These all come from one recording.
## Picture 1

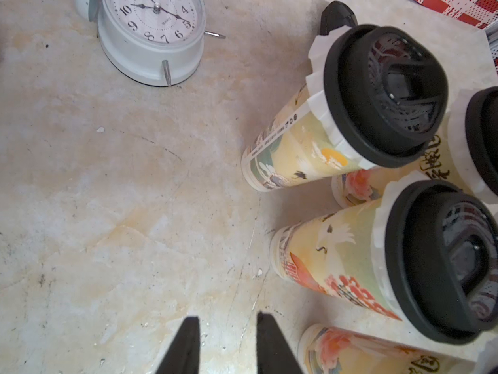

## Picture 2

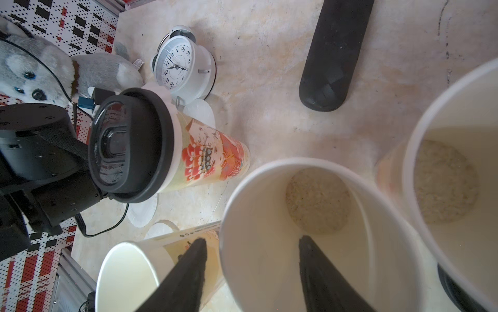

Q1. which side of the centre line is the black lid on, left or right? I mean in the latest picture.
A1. left

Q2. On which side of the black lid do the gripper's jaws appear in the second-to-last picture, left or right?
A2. left

